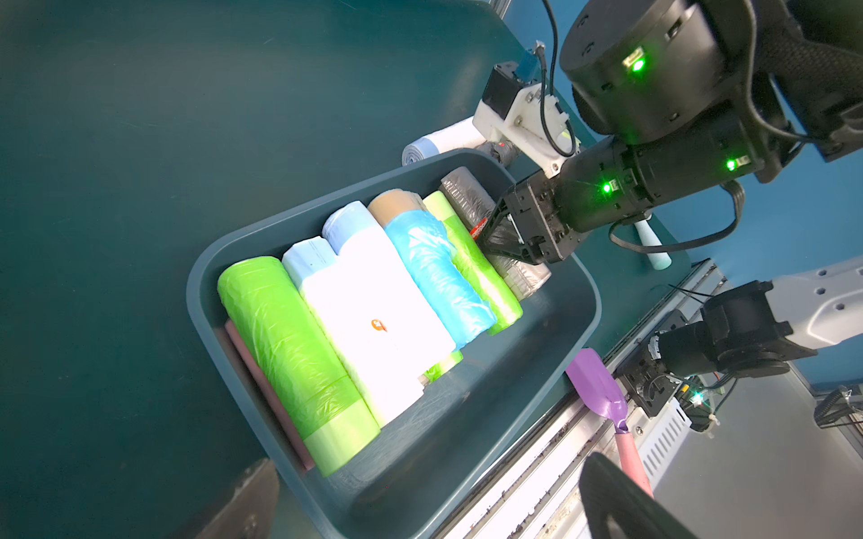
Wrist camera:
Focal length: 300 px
Suppose two grippers wait at opposite side edges of the image. Which one, right or left, has the longer reach to the green roll near (268,311)?
Right
Imagine arms parked at each side of the frame. Which arm, right or left, would need to stretch less to reach the green roll near (268,311)?
Left
